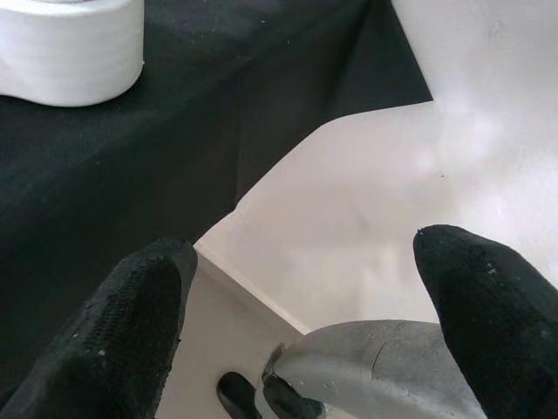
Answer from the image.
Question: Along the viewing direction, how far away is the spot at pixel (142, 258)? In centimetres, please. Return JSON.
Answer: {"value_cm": 8}

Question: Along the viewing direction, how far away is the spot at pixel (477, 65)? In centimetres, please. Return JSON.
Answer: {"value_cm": 32}

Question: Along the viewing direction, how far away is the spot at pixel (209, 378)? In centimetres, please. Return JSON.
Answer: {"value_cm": 80}

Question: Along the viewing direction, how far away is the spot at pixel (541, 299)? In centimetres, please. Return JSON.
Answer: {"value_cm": 6}

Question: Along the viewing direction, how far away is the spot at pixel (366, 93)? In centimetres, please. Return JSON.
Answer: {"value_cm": 40}

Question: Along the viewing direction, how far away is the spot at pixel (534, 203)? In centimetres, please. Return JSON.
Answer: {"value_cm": 38}

